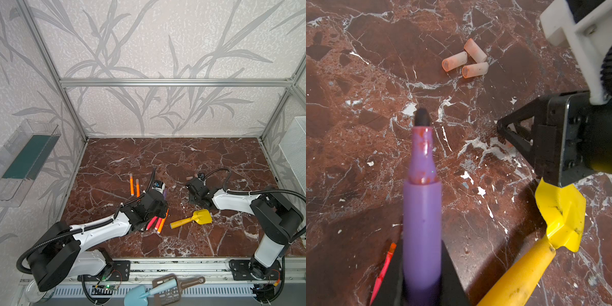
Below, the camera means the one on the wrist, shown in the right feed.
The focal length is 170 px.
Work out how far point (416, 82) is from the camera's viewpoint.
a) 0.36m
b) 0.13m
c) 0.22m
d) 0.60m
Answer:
c) 0.22m
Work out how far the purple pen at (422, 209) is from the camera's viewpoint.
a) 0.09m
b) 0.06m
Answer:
b) 0.06m
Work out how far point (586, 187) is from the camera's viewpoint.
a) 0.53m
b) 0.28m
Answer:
b) 0.28m
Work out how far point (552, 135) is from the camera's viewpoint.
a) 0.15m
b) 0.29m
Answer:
a) 0.15m
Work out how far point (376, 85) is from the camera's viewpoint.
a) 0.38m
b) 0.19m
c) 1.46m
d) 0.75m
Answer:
b) 0.19m
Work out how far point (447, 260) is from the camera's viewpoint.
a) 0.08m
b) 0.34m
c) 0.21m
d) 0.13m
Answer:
a) 0.08m
